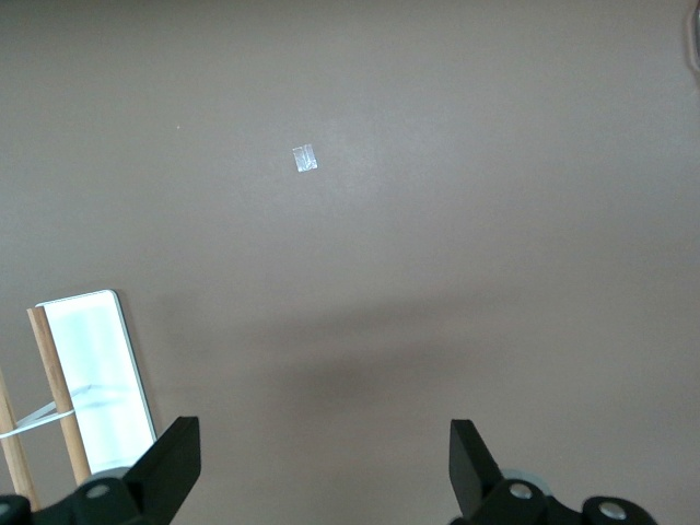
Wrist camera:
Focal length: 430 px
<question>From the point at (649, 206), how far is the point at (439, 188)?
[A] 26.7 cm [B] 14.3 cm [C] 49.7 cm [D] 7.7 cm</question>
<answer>A</answer>
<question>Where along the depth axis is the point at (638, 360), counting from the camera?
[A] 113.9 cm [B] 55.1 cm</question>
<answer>B</answer>
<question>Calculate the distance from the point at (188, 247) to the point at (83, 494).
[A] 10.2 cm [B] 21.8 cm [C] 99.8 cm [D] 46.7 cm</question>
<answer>D</answer>
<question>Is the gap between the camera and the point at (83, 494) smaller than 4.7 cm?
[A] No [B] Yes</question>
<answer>A</answer>
